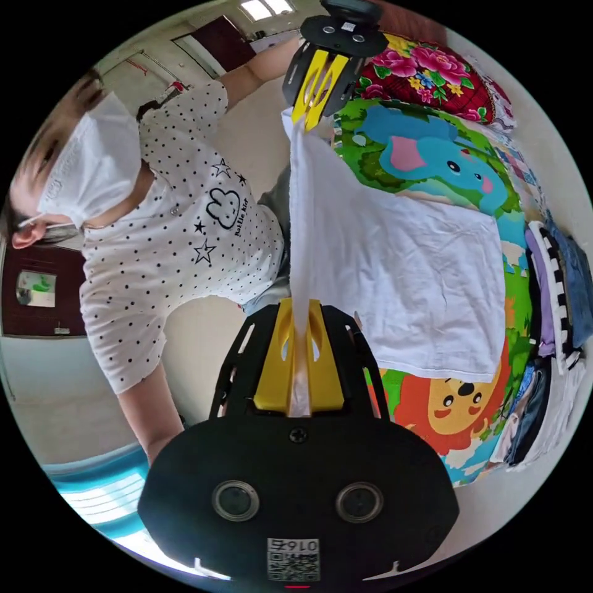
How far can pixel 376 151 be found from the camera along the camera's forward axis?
38.7cm

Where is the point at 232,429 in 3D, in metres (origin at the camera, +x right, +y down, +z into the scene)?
(-0.021, 0.042, 0.045)

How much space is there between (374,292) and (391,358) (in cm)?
15.5

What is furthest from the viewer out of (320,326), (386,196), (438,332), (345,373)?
(386,196)

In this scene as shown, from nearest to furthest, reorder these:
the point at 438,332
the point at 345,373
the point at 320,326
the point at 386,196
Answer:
the point at 345,373
the point at 320,326
the point at 438,332
the point at 386,196

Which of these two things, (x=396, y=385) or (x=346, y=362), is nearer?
(x=346, y=362)

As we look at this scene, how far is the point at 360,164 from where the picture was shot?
40.3cm

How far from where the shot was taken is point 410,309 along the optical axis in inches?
13.27

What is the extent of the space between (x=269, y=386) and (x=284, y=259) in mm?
635

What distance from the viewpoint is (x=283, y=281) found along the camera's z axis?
65.9cm

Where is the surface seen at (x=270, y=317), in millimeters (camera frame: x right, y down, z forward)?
(-16, 10, 97)

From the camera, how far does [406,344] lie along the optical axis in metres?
0.336

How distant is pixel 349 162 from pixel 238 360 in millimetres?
588

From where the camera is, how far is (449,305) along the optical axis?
0.305 metres

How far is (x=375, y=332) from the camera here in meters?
0.359

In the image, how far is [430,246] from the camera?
326mm

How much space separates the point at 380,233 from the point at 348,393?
39.9 cm

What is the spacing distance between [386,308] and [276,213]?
0.537 meters

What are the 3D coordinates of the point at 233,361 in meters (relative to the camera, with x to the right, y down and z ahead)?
(-0.030, 0.028, 0.073)

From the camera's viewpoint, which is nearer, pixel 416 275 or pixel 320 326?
pixel 320 326

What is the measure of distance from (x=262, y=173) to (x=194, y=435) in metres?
1.471

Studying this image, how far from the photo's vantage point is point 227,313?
1296 mm

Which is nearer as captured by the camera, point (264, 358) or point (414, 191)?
point (264, 358)
